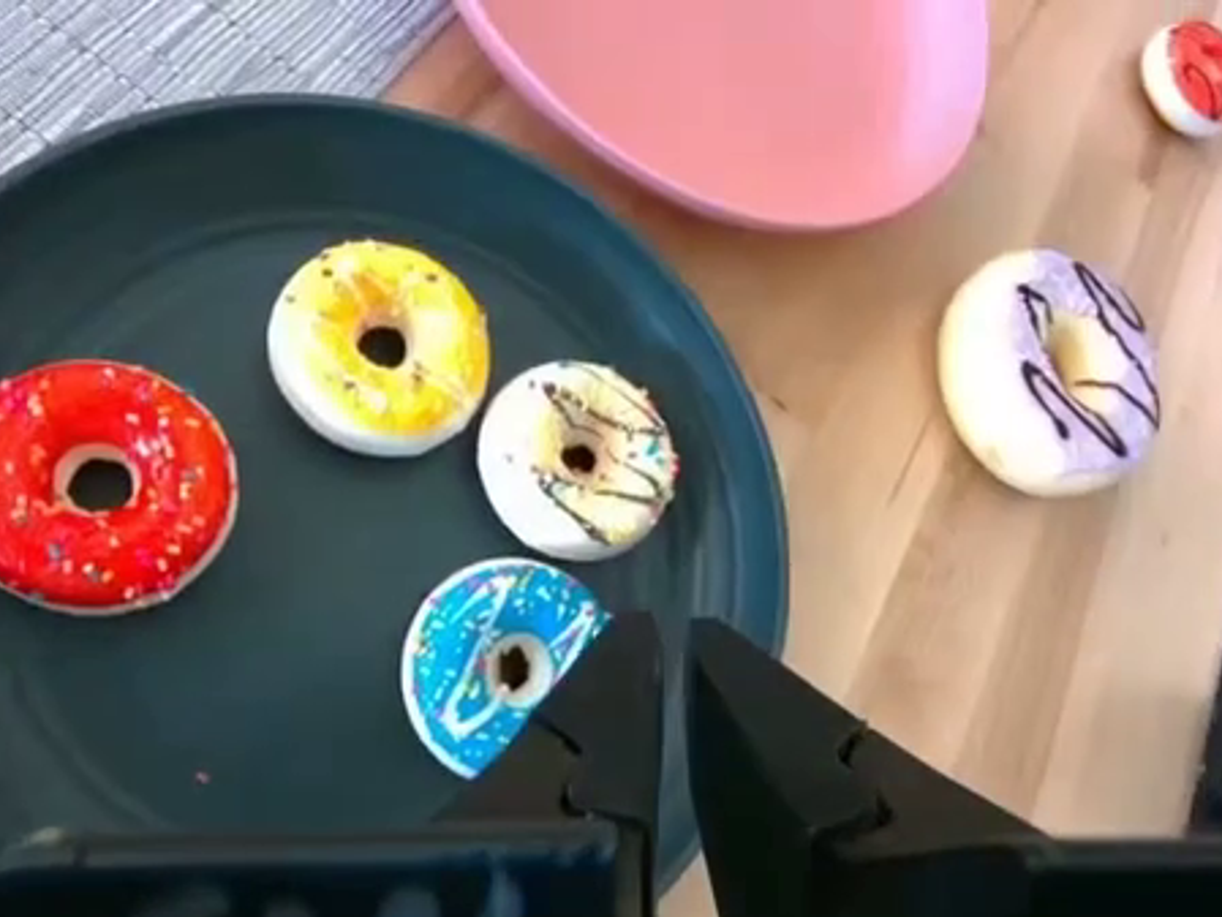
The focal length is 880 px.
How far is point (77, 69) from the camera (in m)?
0.204
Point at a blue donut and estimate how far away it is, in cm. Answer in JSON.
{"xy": [504, 662], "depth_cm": 20.0}
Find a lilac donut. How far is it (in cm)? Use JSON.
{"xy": [1060, 368], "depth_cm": 28.0}
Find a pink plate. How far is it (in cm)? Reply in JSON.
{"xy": [757, 99], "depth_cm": 27.7}
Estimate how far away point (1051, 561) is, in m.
0.295
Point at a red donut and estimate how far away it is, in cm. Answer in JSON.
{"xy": [88, 488], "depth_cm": 17.3}
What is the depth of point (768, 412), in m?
0.262
